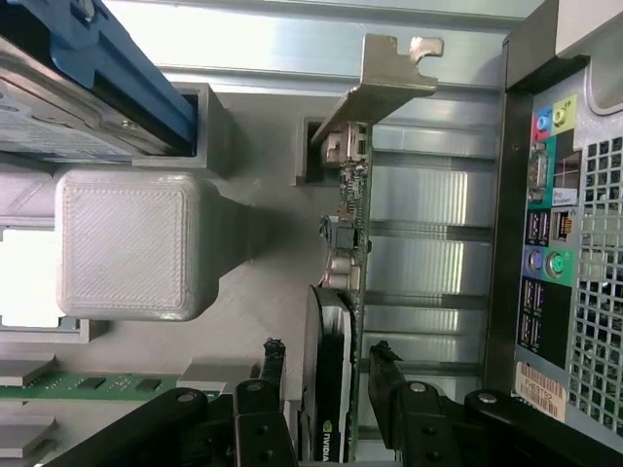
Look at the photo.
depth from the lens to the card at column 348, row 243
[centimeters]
Close to 14.0 centimeters.
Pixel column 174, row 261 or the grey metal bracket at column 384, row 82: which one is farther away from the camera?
The grey metal bracket at column 384, row 82.
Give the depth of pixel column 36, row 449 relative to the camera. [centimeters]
Close to 19.9 centimeters.
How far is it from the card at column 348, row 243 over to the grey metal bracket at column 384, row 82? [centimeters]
They're about 6.3 centimeters apart.
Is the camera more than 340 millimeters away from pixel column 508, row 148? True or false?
False
